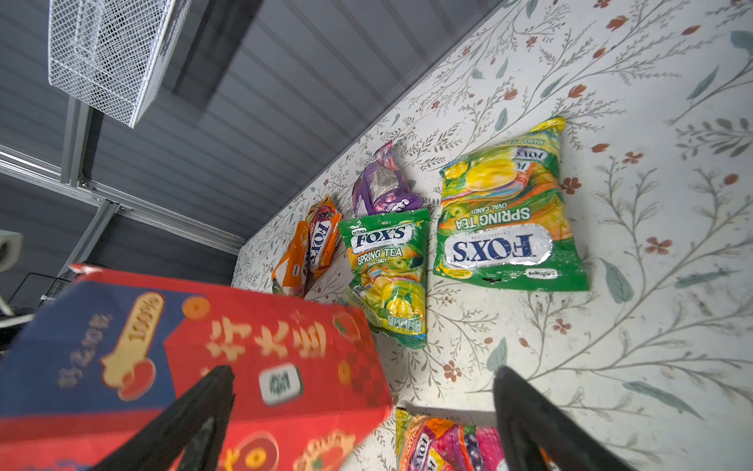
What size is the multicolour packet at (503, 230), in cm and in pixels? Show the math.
Physical size ≈ 14.0 cm
Edge pixels: (492, 147), (512, 288)
Size in the image = √((512 - 492)² + (288 - 147)²) = 142 px
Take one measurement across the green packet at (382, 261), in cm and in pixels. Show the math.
Physical size ≈ 14.6 cm
Edge pixels: (381, 331), (384, 214)
Size in the image = √((384 - 381)² + (331 - 214)²) = 117 px
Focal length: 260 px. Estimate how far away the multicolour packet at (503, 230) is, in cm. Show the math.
Distance from the camera = focal length × physical size / size in the image = 260 × 14.0 / 142 = 25.6 cm
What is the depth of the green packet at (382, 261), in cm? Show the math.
Distance from the camera = focal length × physical size / size in the image = 260 × 14.6 / 117 = 32.4 cm
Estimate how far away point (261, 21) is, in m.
0.453
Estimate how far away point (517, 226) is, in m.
0.244
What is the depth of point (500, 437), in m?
0.088
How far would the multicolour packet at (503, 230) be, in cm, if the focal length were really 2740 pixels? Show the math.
Distance from the camera = focal length × physical size / size in the image = 2740 × 14.0 / 142 = 270.1 cm
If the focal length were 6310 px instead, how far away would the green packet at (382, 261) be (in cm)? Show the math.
Distance from the camera = focal length × physical size / size in the image = 6310 × 14.6 / 117 = 787.4 cm
